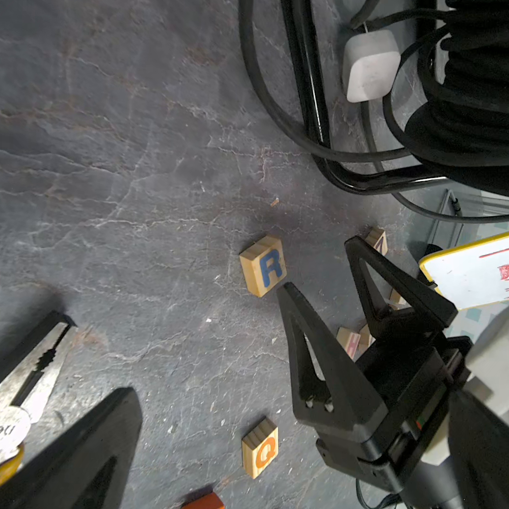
<question>Which of the two, the white plug at (370, 51) or the block at (263, 263), is physically smaller?</question>
<answer>The block.</answer>
<question>Which vertical direction in the image is the block at (263, 263) from the white plug at (370, 51)? Answer up or down.</question>
<answer>Down.</answer>
<question>Compared with the block at (263, 263), which side is the white plug at (370, 51) on in the image, left or right?</question>
<answer>Right.</answer>
